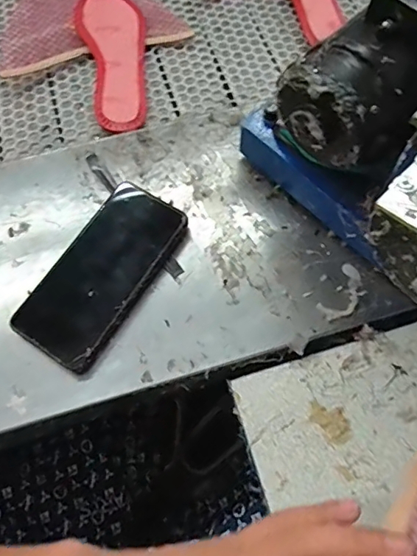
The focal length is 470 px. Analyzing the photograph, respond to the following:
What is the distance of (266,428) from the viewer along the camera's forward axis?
38.6 centimetres

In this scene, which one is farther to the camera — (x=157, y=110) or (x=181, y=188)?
(x=157, y=110)

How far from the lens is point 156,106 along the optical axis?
53.0cm

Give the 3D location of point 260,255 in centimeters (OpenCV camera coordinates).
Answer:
(4.7, -2.1, 43.2)

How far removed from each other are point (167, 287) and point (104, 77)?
272mm

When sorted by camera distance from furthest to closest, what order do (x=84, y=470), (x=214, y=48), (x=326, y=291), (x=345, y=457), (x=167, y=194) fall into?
(x=214, y=48)
(x=84, y=470)
(x=167, y=194)
(x=326, y=291)
(x=345, y=457)

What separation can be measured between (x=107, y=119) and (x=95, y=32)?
0.135m

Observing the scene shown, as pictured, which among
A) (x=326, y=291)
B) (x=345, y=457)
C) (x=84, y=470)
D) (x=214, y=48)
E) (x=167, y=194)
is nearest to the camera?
(x=345, y=457)

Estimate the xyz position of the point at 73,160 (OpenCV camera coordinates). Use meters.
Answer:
(-0.134, -0.117, 0.463)

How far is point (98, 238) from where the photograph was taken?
0.421 meters

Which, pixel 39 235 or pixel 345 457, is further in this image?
pixel 39 235

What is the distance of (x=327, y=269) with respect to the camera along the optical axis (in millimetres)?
423

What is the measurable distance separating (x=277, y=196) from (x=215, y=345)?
155 mm

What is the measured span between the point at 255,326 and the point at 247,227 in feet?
0.310

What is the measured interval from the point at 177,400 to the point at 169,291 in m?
0.696

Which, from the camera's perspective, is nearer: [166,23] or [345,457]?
[345,457]

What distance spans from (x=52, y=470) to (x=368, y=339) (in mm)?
337

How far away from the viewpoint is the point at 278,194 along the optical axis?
45.4 cm

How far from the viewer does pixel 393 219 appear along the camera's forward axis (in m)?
0.231

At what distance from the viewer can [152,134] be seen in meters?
0.472

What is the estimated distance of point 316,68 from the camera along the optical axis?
31.4 centimetres

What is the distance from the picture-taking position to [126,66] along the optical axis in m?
0.526

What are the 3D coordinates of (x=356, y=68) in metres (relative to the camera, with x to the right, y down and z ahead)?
(0.102, -0.144, 0.313)
